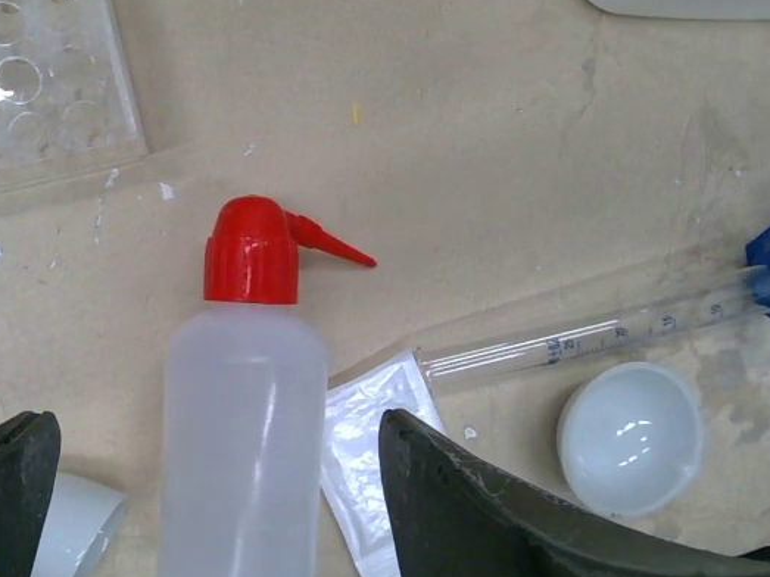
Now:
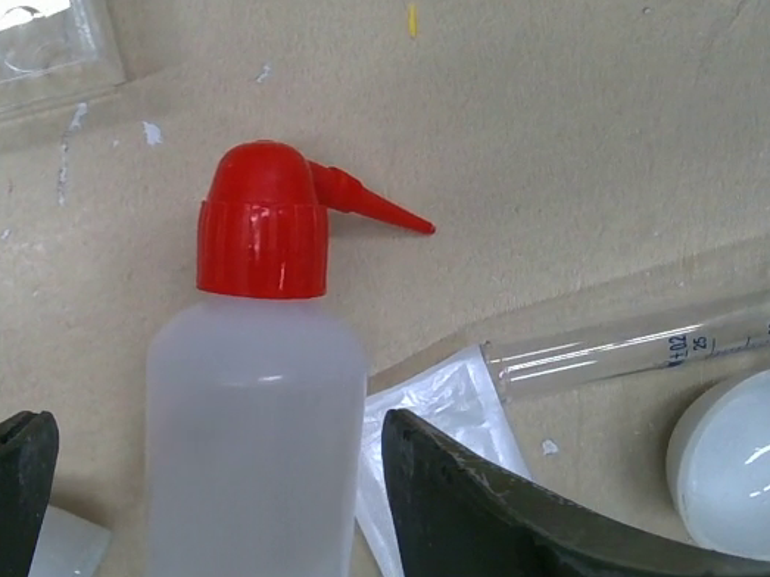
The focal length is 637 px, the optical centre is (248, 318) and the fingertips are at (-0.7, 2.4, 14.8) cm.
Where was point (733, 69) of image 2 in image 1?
[583, 152]
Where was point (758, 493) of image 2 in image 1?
[625, 463]
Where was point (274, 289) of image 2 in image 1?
[261, 297]
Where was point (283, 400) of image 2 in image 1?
[267, 384]
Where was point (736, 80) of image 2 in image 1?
[586, 159]
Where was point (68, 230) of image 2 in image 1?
[101, 262]
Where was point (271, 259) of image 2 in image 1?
[259, 277]
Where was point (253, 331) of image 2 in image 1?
[246, 328]
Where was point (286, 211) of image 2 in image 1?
[269, 242]
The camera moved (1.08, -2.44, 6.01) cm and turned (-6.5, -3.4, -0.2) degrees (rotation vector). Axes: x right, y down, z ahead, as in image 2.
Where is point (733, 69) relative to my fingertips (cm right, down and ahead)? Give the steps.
In image 1: (583, 152)
Lens distortion: small
With the camera's turn undone = (583, 152) rotated by (6.5, 3.4, 0.2) degrees = (648, 66)
Shift in x = 648 - 733 = -85 px
Pixels from centre = 648 - 248 = 400 px
Depth = (focal length × move right - pixels from centre × move ahead) / shift = (637 × 1.08 - 400 × 6.01) / (-85) = (687.96 - 2404) / (-85) = -1716.04 / (-85) = 20.2 cm
Right of the camera ≈ 15.7 cm
Down from the camera ≈ -8.0 cm
From the fingertips = (right, down, depth) - fingertips = (15.7, -8.0, 20.2) - (-0.7, 2.4, 14.8) = (16.4, -10.4, 5.4) cm
Between the fingers? no
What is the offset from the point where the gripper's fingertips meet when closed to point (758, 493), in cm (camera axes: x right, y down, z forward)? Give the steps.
In image 1: (625, 463)
Lens distortion: small
With the camera's turn undone = (625, 463) rotated by (6.5, 3.4, 0.2) degrees = (669, 394)
Shift in y = 394 - 493 = -99 px
Pixels from centre = 394 - 318 = 76 px
Depth = (focal length × move down - pixels from centre × move ahead) / shift = (637 × (-2.44) - 76 × 6.01) / (-99) = (-1554.28 - 456.76) / (-99) = -2011.04 / (-99) = 20.3 cm
Right of the camera ≈ 16.5 cm
Down from the camera ≈ 5.7 cm
From the fingertips = (right, down, depth) - fingertips = (16.5, 5.7, 20.3) - (-0.7, 2.4, 14.8) = (17.2, 3.3, 5.5) cm
Between the fingers? no
